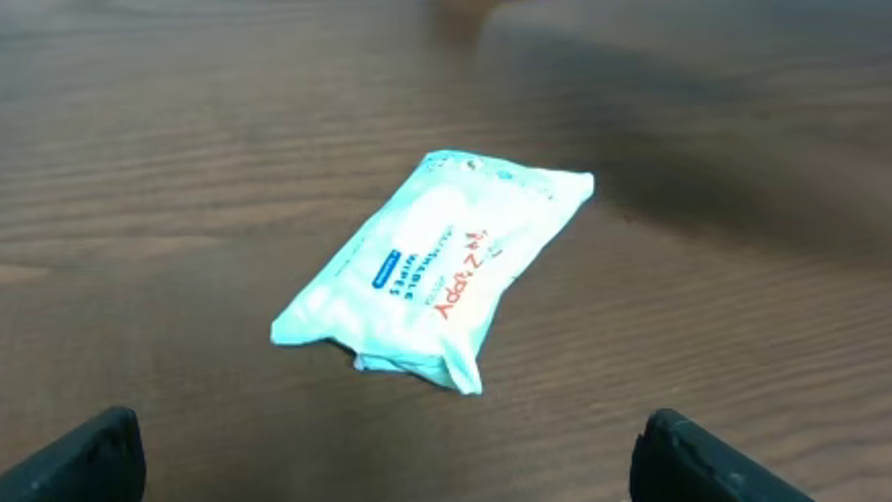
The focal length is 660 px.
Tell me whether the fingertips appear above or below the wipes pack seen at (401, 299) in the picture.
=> below
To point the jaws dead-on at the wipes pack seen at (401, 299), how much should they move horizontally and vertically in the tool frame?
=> 0.3 inches right, 2.5 inches down
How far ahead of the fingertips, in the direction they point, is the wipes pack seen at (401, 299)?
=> approx. 5.3 inches
